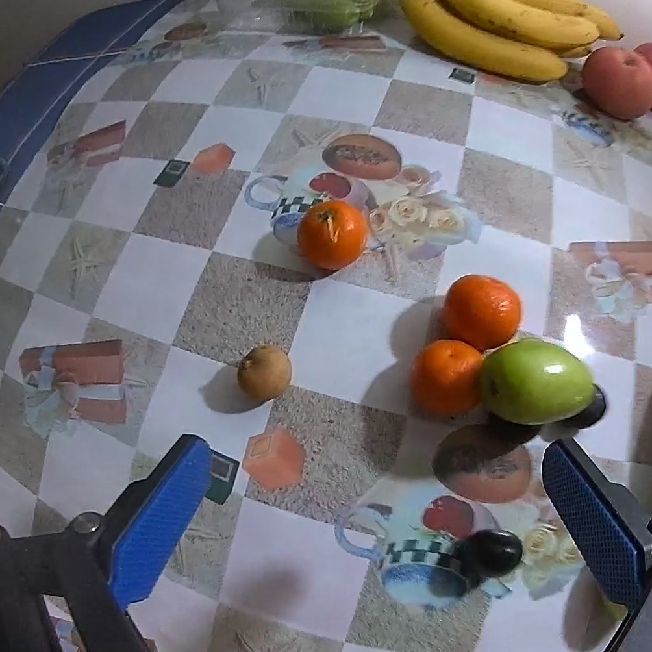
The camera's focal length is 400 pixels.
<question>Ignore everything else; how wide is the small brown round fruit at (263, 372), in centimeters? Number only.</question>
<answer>2.7</answer>
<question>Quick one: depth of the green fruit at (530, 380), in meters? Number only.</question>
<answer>0.145</answer>
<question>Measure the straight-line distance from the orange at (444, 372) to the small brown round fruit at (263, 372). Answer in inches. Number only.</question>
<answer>3.2</answer>
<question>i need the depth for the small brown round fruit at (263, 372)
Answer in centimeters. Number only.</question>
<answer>17.6</answer>
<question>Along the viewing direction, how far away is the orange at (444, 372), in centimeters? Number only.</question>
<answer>17.1</answer>
